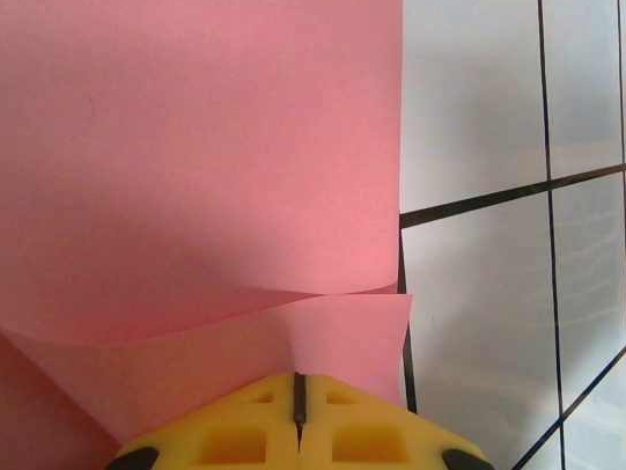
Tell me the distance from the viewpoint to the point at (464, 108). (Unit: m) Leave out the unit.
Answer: 0.143
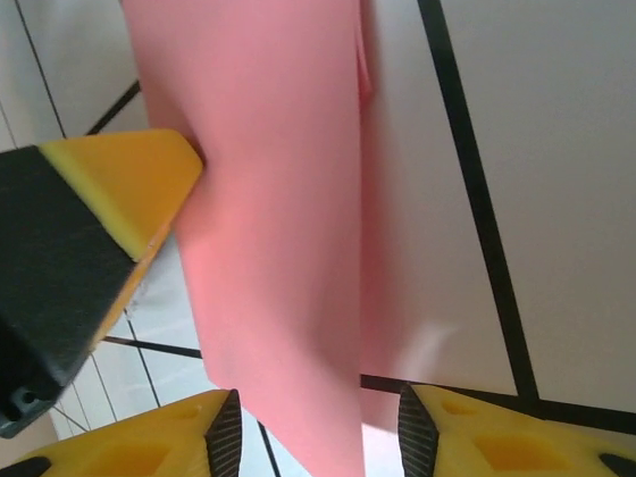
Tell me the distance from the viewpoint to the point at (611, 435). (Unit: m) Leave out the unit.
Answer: 0.073
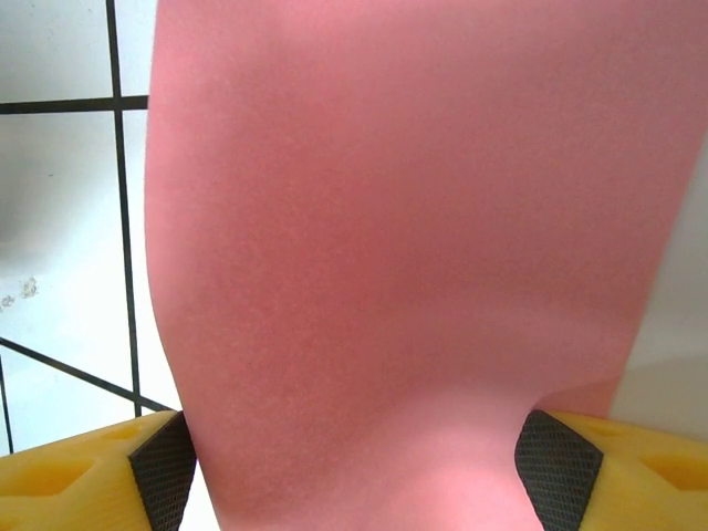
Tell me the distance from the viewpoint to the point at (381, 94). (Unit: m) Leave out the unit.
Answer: 0.088
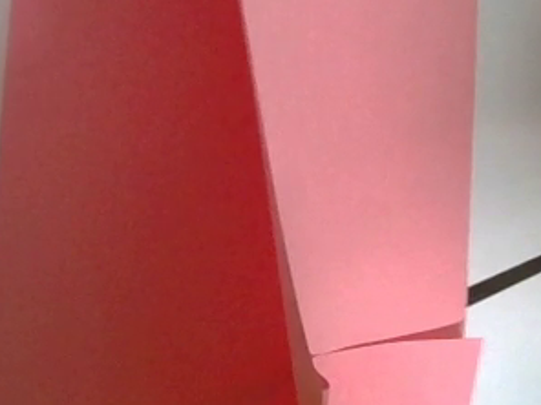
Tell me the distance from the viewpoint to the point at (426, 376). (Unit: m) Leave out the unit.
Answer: 0.138
